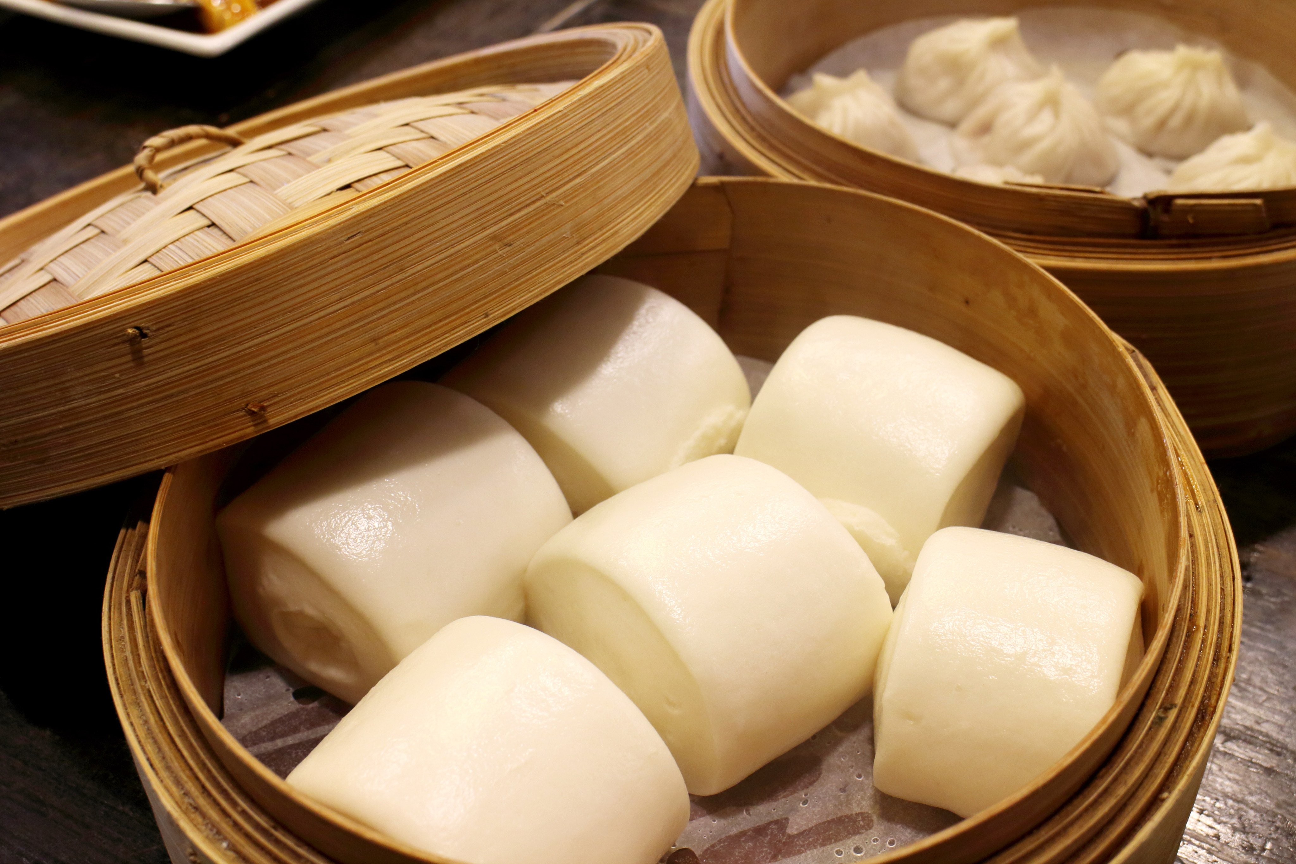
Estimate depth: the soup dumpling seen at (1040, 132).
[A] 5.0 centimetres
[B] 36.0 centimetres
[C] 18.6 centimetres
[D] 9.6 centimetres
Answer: B
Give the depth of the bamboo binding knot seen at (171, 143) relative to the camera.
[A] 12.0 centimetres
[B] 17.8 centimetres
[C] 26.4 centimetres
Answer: C
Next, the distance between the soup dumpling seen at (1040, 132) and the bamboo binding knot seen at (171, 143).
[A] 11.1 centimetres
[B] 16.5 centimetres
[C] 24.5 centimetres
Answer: C
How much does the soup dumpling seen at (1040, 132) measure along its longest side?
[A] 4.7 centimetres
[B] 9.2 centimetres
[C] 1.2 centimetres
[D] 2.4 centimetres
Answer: A
